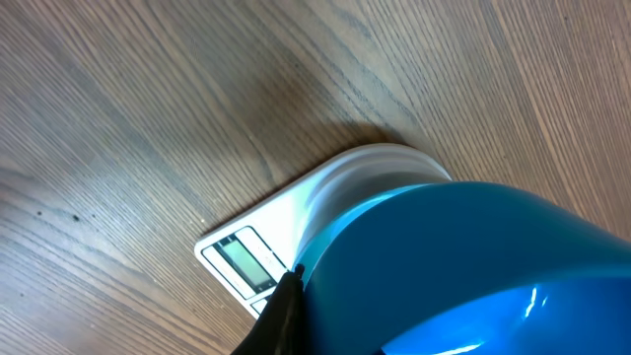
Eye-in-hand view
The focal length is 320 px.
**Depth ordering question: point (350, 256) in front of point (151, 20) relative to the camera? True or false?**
true

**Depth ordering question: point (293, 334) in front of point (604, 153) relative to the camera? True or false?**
true

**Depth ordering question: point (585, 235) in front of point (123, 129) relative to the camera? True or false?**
true

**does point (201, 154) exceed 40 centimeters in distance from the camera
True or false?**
false

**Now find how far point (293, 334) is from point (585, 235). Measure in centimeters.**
6.3

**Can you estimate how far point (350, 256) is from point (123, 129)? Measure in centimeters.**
23.9

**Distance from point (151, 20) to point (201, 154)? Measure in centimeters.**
10.2

